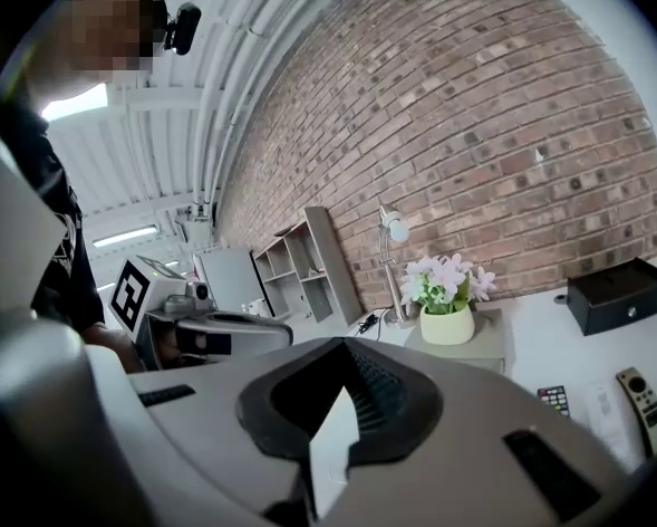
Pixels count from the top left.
Measured from the camera, the farther of the spot at (406, 360) and the spot at (405, 270) is the spot at (405, 270).
Checking the spot at (361, 356) against the spot at (483, 363), the farther from the camera turns out to be the spot at (483, 363).
The distance between the lens and the spot at (397, 251) is 64 centimeters.
Of the spot at (383, 357) and the spot at (298, 201), nearest the camera position is the spot at (383, 357).
The spot at (383, 357) and the spot at (406, 360) sit about 1 centimeter from each other.
Measured in 3D, the distance from the spot at (483, 363) to the spot at (361, 356) is 34 centimeters.
The distance of the spot at (405, 270) from the spot at (298, 201) is about 75 centimeters.
